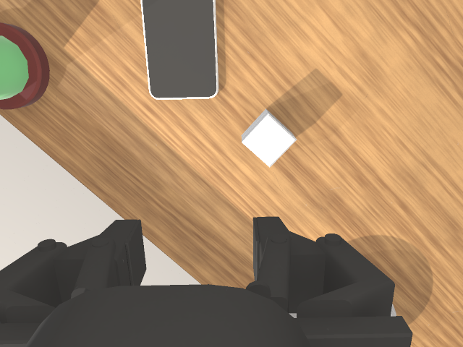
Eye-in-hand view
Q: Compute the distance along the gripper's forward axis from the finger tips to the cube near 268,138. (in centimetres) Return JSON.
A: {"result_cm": 25.9}
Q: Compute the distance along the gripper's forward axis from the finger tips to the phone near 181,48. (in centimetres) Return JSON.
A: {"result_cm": 29.7}
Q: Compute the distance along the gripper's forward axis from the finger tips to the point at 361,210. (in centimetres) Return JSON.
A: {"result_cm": 29.4}
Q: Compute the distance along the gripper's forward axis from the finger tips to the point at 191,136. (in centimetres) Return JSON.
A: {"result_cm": 30.2}
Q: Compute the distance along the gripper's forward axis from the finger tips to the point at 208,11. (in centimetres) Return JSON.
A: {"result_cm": 29.8}
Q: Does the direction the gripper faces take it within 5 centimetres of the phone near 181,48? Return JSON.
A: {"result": false}
